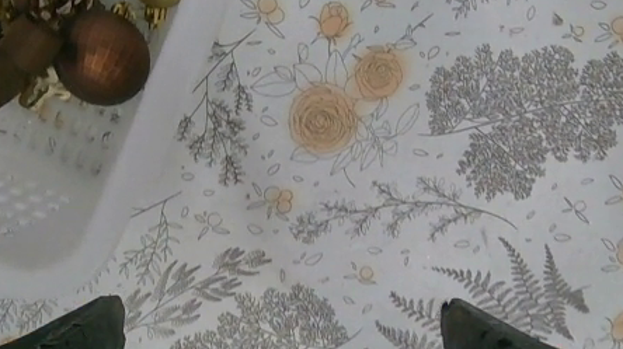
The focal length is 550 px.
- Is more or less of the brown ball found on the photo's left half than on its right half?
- More.
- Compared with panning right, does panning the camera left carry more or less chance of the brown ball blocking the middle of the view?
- More.
